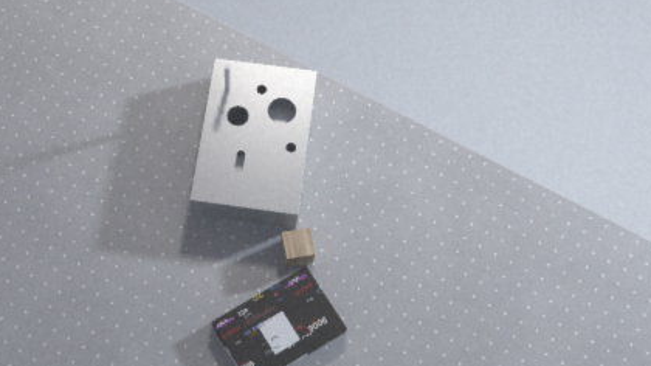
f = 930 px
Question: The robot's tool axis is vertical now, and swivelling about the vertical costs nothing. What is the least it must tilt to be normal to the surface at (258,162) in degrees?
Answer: 0 degrees

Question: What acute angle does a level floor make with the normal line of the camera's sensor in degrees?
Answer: 67 degrees

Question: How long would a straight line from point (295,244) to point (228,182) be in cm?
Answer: 9.8 cm

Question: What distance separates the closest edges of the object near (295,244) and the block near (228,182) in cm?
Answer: 1.1 cm

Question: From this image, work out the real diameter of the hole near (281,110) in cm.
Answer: 3.3 cm

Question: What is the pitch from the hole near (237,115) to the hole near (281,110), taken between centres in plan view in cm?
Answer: 5.0 cm

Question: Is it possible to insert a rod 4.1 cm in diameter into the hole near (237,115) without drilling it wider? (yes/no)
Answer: No

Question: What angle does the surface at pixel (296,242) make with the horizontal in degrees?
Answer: 0 degrees

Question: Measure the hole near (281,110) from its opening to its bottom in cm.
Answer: 2.1 cm

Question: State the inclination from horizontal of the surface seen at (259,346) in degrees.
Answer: 0 degrees

